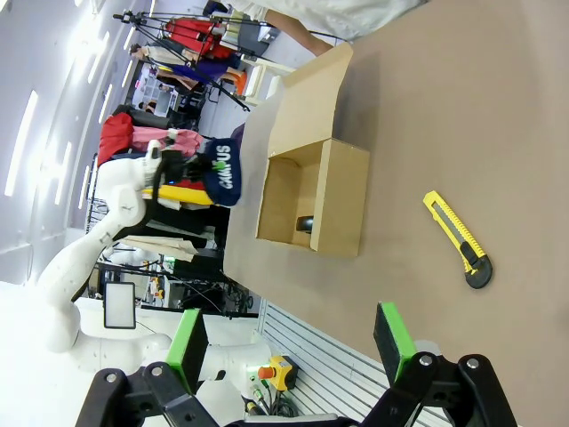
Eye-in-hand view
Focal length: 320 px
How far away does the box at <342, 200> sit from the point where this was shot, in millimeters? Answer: 506 mm
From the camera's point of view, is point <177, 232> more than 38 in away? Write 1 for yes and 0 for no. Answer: 1
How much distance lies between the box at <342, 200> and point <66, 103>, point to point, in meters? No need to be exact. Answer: 4.76 m
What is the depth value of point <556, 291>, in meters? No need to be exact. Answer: 0.24 m
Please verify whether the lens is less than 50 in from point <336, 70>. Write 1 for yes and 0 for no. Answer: 1
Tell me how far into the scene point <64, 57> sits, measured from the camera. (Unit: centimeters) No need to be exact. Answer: 293 cm
